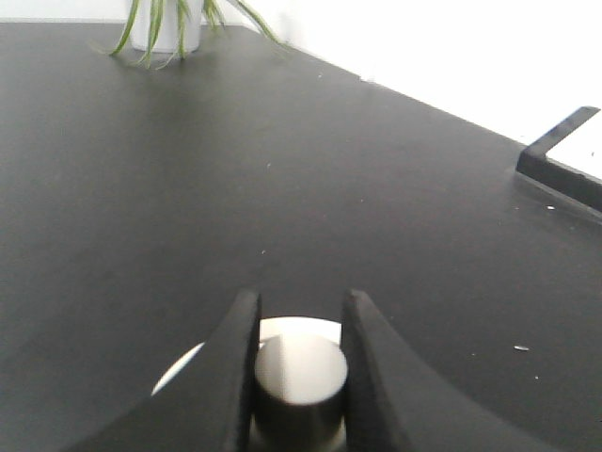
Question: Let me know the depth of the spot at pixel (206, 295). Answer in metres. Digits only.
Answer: 0.287

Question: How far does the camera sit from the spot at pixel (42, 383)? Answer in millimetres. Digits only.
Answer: 220

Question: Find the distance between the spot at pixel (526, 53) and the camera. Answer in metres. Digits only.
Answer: 0.581

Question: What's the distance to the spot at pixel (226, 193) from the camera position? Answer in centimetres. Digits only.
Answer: 41.5

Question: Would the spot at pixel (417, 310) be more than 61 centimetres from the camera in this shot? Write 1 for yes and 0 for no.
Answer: 0

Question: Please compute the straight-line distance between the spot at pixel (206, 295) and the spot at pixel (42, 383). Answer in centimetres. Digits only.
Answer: 9.7

